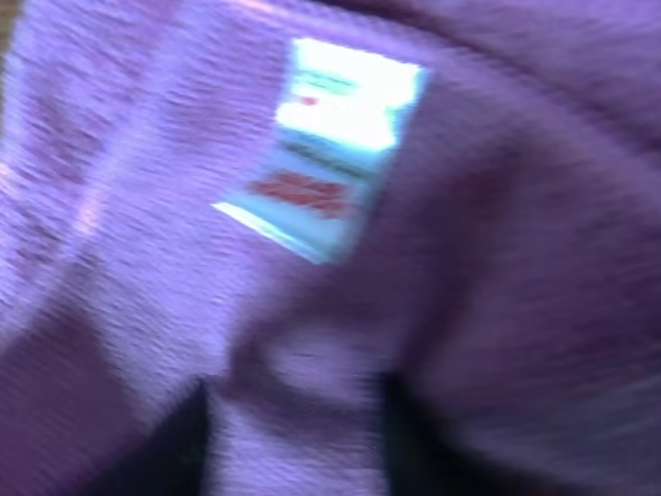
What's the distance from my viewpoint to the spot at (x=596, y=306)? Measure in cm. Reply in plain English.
Depth: 7.5 cm.
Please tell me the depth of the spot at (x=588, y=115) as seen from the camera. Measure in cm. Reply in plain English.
Somewhere near 7.4 cm.
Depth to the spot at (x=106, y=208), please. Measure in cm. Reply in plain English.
12.0 cm.
